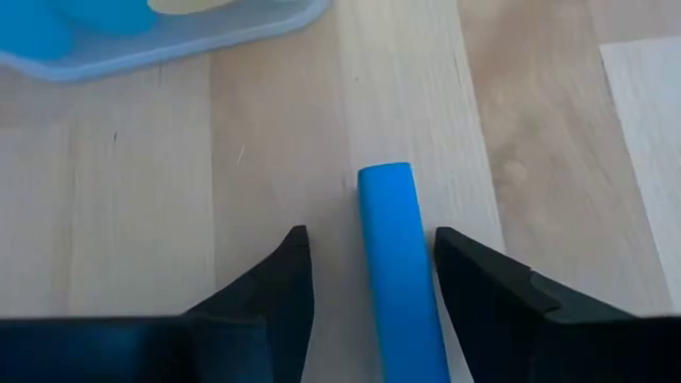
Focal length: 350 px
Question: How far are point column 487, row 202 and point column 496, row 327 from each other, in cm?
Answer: I get 5.0cm.

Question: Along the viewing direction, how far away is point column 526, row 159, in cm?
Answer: Roughly 11.4cm.

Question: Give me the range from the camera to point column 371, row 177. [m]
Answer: It's about 0.096m away.

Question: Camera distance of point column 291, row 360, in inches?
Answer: Close to 3.3in.

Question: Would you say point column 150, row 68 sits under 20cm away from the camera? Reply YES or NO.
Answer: YES.

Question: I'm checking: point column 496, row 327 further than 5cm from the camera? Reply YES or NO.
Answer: YES.

